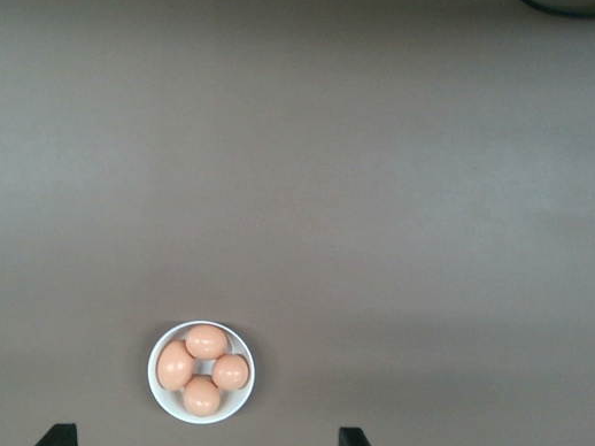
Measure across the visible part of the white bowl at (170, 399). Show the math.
Real size ≈ 12.2 cm
Edges: (147, 372), (254, 372)
Size in pixels = 254 − 147 = 107 px
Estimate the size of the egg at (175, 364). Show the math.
Real size ≈ 5.7 cm
Edges: (171, 390), (179, 340)
Size in pixels = √((179 − 171)² + (390 − 340)²) = 51 px
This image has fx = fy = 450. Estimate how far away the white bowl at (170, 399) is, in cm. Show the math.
Distance from the camera = focal length × real size ÷ size in pixels = 450 × 12.2 ÷ 107 = 51.3 cm
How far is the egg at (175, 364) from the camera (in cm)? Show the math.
Distance from the camera = focal length × real size ÷ size in pixels = 450 × 5.7 ÷ 51 = 50.3 cm
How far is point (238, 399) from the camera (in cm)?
51.1
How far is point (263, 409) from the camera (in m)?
0.553
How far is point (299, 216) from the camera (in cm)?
52.7
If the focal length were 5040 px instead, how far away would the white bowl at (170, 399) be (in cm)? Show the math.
Distance from the camera = focal length × real size ÷ size in pixels = 5040 × 12.2 ÷ 107 = 574.7 cm
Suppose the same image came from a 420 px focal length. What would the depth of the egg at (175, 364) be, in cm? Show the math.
Distance from the camera = focal length × real size ÷ size in pixels = 420 × 5.7 ÷ 51 = 46.9 cm
